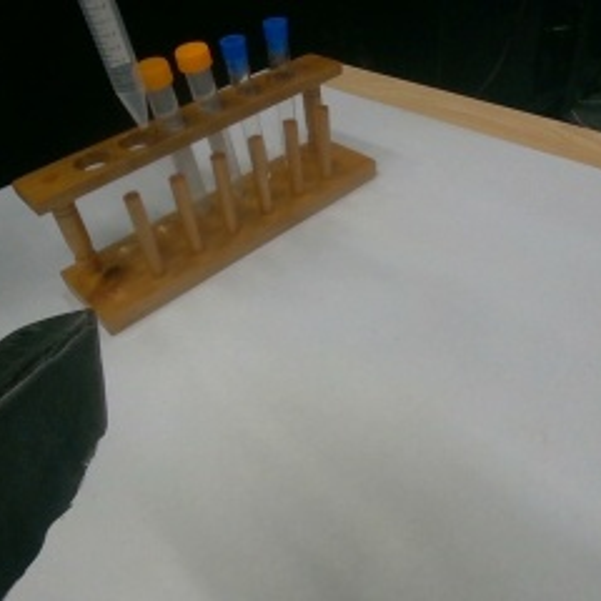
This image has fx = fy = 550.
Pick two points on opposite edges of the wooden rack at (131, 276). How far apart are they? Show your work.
Real size: about 20.1 cm
Opposite edges: (72, 253), (330, 135)
Apparent size = sqrt((330 - 72)^2 + (253 - 135)^2) = 284 px
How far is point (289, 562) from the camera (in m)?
0.226
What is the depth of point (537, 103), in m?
1.590
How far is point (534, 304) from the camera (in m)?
0.321
